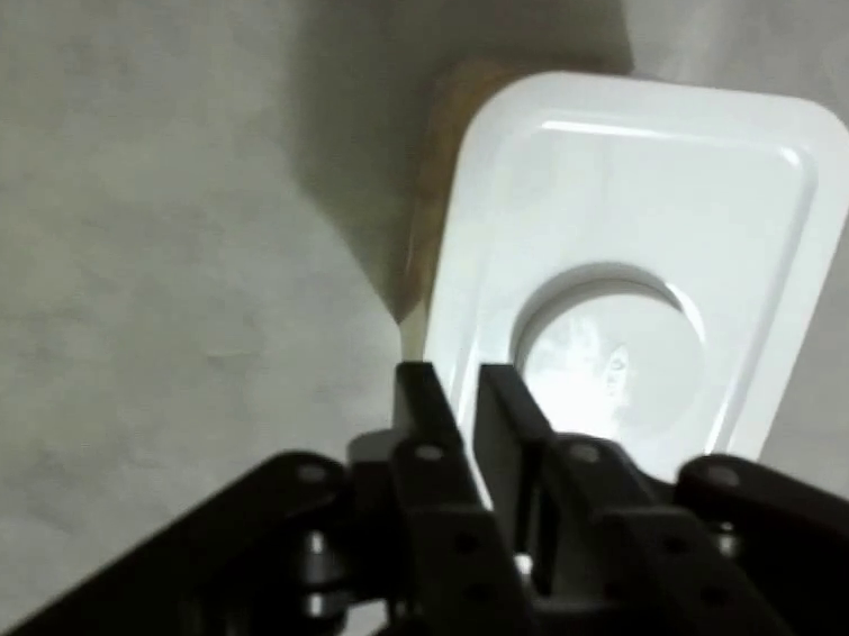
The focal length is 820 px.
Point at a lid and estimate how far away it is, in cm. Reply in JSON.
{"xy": [685, 211], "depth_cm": 22.1}
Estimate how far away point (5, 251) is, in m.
0.418
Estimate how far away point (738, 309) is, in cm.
23.2
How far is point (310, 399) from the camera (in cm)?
44.3
